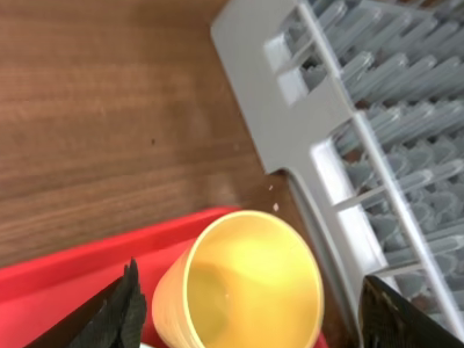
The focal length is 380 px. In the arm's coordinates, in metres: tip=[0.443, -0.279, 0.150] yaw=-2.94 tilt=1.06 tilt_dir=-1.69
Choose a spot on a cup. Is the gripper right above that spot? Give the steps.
Cup: at (241, 302)
Spot straight below the gripper: (117, 340)
Gap right in the picture ≈ 0.064 m
Gap up in the picture ≈ 0.023 m
Picture right, in the arm's axes = (cos(yaw), sin(yaw)) = (cos(-2.94), sin(-2.94)) = (-0.980, -0.200)
Picture up, in the arm's axes = (-sin(yaw), cos(yaw)) = (0.200, -0.980)
Move = gap right × picture right + gap up × picture up = 0.064 × (-0.980, -0.200) + 0.023 × (0.200, -0.980) = (-0.058, -0.035) m
Goal = tip + move = (0.443, -0.279) + (-0.058, -0.035) = (0.385, -0.314) m
Distance to move = √((-0.058)² + (-0.035)²) = 0.068 m
Lined up (within 0.02 m)? 0.068 ≥ 0.02, so no
